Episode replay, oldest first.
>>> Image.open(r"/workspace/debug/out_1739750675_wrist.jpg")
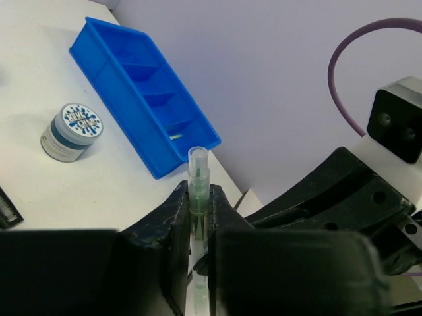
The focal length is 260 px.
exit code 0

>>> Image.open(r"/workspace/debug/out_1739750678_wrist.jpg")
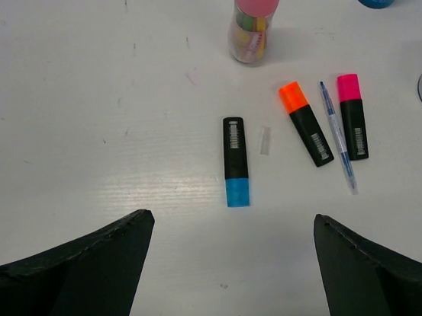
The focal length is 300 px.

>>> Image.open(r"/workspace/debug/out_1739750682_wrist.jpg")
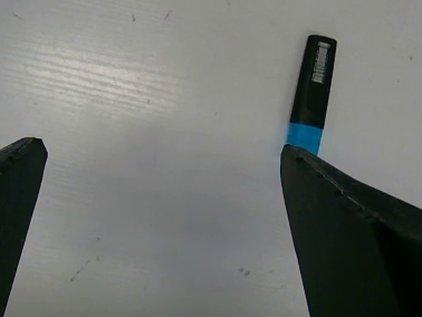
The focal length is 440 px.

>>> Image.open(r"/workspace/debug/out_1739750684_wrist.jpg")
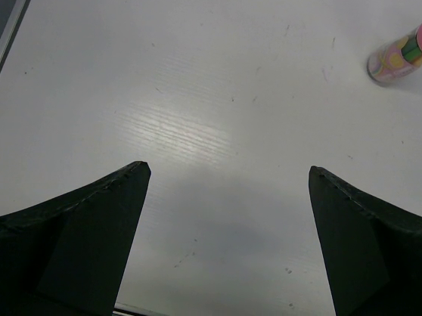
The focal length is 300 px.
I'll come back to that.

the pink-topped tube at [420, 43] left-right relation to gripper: Right
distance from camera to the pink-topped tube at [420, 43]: 29.8 cm
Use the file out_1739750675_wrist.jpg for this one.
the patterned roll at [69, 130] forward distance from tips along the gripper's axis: 17.3 cm
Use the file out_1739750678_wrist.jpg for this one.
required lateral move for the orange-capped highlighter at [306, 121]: Right
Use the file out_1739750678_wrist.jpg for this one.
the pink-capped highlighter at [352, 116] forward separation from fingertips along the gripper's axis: 21.1 cm
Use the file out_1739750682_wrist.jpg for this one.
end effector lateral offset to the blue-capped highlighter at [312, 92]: Right 11.0 cm
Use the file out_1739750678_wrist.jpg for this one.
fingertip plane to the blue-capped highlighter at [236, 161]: 15.7 cm
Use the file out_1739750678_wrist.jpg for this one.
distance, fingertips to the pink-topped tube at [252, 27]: 22.8 cm
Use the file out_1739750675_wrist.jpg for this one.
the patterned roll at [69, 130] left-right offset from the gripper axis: Left 18.9 cm
